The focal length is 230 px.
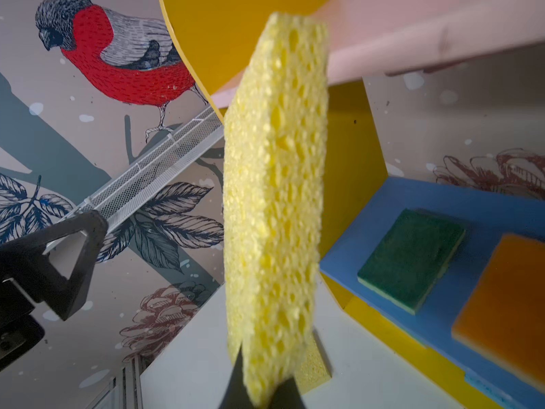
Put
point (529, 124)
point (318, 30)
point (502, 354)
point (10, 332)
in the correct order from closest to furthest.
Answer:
point (318, 30) → point (10, 332) → point (502, 354) → point (529, 124)

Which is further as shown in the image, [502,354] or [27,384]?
[27,384]

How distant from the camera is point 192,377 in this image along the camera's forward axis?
49.5 centimetres

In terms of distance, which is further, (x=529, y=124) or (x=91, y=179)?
(x=91, y=179)

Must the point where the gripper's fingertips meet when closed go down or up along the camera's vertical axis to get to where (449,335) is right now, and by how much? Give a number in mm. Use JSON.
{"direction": "down", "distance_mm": 70}

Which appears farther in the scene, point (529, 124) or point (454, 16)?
point (529, 124)

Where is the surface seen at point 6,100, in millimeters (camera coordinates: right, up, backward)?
(-483, 177, -391)

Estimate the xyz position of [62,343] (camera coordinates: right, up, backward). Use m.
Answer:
(-0.497, -0.306, -0.521)

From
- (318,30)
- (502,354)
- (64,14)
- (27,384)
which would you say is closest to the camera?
(318,30)

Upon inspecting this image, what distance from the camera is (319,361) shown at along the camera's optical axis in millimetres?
389

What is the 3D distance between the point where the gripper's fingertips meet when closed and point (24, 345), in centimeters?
17.8

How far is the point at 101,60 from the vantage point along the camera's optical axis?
17.73 inches

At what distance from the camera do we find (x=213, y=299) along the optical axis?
24.84 inches

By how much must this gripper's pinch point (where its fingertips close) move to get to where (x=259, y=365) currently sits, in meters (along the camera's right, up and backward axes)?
(0.002, 0.009, 0.033)

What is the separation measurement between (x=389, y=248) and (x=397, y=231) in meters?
0.027

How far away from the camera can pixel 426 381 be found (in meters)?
0.328

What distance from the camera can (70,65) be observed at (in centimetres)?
42.7

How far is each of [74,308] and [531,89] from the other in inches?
21.88

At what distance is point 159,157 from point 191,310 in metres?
0.441

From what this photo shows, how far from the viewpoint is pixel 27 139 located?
16.43 inches

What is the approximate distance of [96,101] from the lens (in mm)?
461

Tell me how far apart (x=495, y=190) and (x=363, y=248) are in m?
0.292

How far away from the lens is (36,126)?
419 mm

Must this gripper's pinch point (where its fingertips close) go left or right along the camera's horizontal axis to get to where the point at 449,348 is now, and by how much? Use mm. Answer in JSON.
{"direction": "right", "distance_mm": 172}

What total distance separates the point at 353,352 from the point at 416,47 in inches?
16.83

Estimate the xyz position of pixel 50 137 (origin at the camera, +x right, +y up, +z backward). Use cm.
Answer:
(-44.3, 12.5, -43.4)

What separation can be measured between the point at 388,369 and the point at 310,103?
421 millimetres
